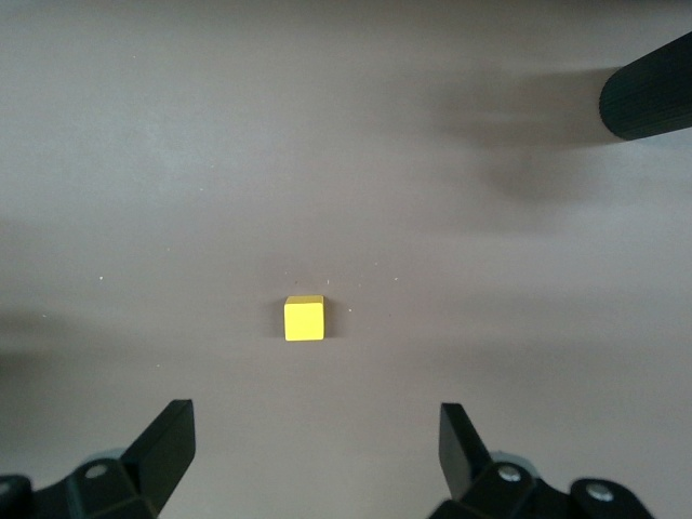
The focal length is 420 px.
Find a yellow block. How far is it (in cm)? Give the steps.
Pixel: (304, 310)
Edge pixels: (284, 317), (323, 317)
Apparent size = 323 - 284 = 39 px
Physical size ~ 5.0 cm
Depth = focal length * physical size / apparent size = 420 * 5.0 / 39 = 53.8 cm
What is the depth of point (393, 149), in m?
0.560
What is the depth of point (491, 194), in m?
0.567
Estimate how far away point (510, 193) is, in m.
0.566
